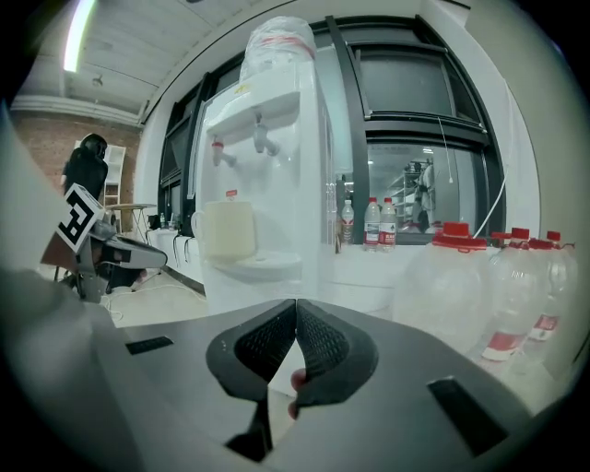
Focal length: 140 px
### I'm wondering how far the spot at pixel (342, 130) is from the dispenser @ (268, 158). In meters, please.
0.724 m

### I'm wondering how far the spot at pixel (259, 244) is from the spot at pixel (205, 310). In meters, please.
0.733 m

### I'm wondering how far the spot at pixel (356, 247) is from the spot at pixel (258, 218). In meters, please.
0.502 m

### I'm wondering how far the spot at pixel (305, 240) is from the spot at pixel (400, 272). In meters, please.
0.389 m

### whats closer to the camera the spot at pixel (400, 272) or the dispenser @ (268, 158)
the dispenser @ (268, 158)

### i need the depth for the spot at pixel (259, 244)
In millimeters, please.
260 mm

